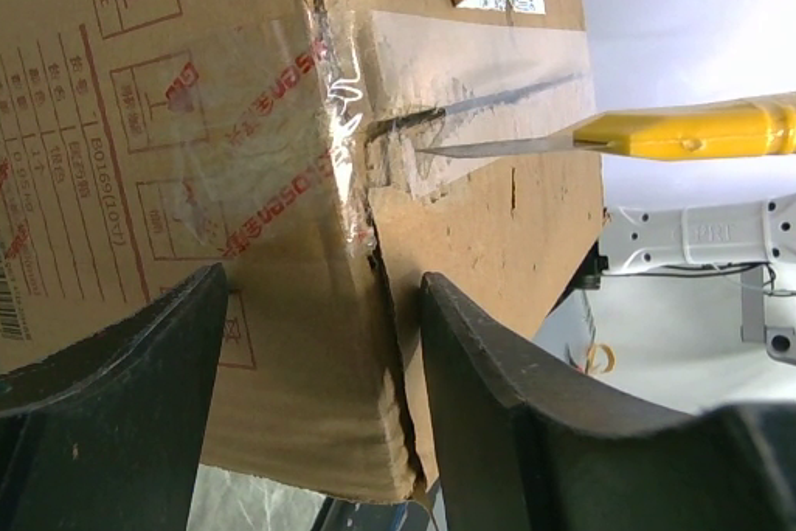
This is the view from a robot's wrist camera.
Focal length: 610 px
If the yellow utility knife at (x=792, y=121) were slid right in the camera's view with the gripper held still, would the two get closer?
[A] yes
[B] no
B
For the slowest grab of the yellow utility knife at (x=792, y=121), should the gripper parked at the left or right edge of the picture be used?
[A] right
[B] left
B
